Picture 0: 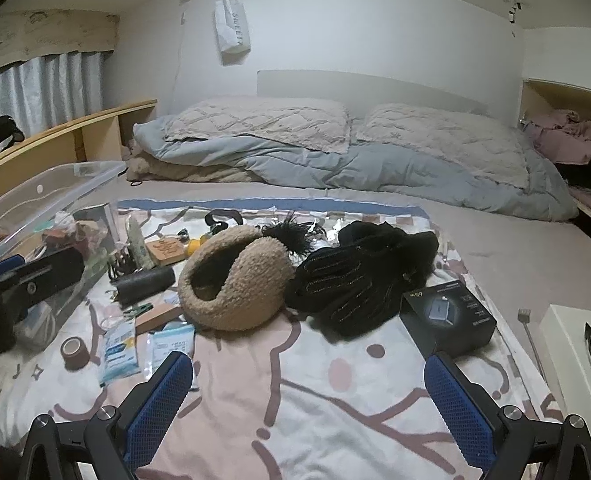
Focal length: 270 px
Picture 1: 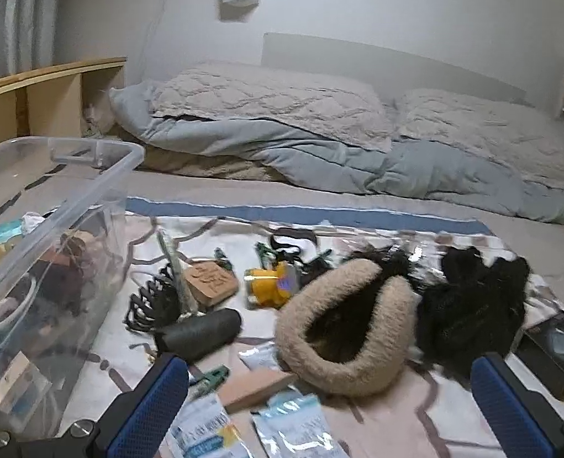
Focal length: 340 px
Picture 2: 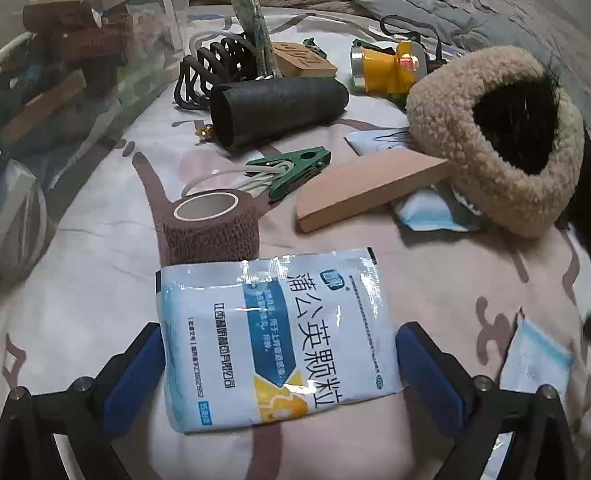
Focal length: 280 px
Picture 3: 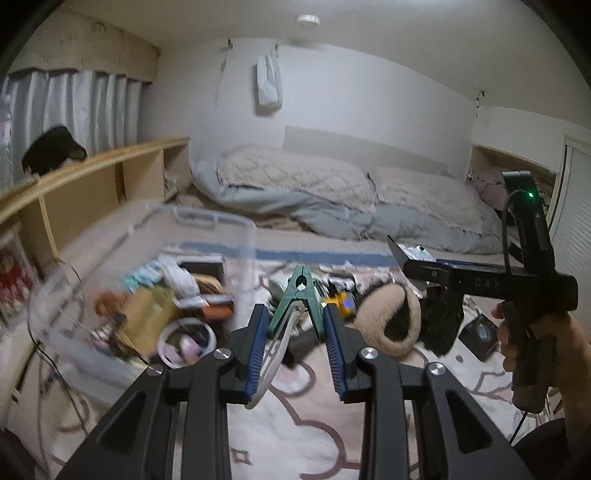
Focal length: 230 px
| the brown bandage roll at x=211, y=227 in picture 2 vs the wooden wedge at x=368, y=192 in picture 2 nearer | the brown bandage roll |
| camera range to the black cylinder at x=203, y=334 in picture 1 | 355 millimeters |
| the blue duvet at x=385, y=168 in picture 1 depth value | 850 millimeters |
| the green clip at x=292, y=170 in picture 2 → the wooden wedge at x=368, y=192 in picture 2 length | 46 millimeters |
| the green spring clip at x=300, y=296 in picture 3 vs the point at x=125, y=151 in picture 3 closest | the green spring clip at x=300, y=296 in picture 3 |
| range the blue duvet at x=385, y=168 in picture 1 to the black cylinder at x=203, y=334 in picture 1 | 670 millimeters |
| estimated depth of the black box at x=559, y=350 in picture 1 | 292 millimeters |
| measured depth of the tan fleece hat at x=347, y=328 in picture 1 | 336 millimeters |
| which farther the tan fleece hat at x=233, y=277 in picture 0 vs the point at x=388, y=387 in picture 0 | the tan fleece hat at x=233, y=277 in picture 0 |
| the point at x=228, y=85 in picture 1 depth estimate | 905 millimeters |
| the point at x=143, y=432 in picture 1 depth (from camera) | 77 millimeters |
